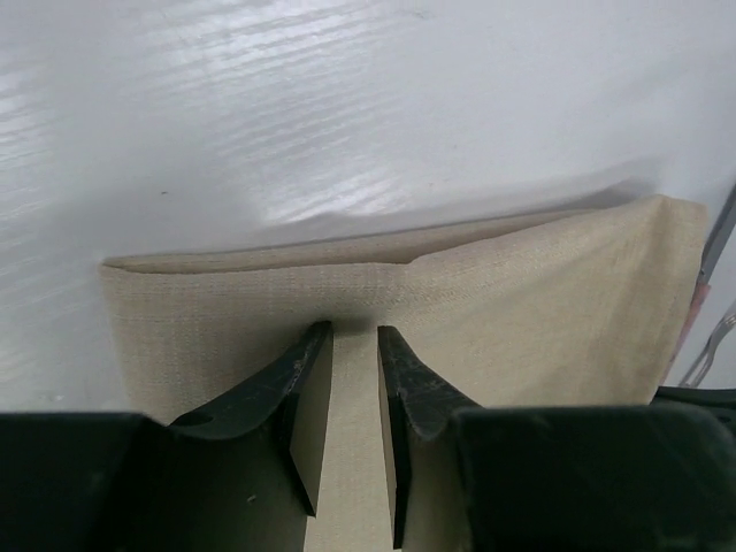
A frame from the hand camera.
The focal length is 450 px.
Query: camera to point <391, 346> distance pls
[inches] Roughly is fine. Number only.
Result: 5
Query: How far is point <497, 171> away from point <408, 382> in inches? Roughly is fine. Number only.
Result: 5
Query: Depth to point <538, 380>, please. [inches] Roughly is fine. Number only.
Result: 10
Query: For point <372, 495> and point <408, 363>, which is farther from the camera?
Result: point <372, 495>
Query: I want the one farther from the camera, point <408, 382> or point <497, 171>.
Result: point <497, 171>
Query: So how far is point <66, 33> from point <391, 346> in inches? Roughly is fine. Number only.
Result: 4
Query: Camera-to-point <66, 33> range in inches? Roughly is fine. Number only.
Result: 4
